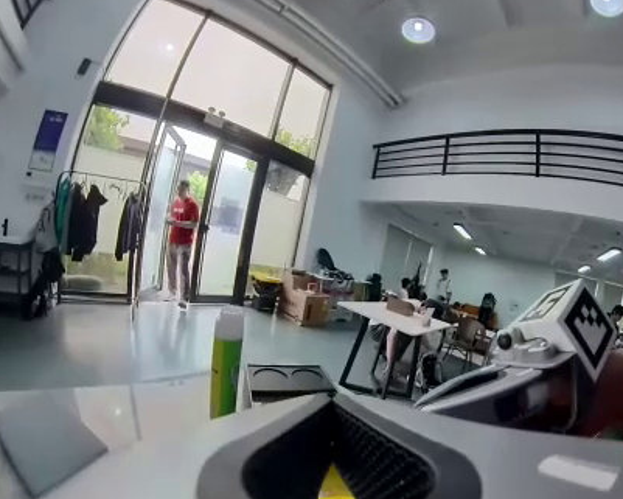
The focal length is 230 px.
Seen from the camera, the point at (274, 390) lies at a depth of 0.43 meters.
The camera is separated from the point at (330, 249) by 4.54 meters.
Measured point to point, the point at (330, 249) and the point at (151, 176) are 3.18 meters apart.
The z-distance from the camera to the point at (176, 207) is 3.05 meters.
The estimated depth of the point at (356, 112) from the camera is 4.51 meters.
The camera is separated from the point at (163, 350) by 1.87 meters.
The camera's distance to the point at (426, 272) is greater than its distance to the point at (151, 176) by 3.90 meters.
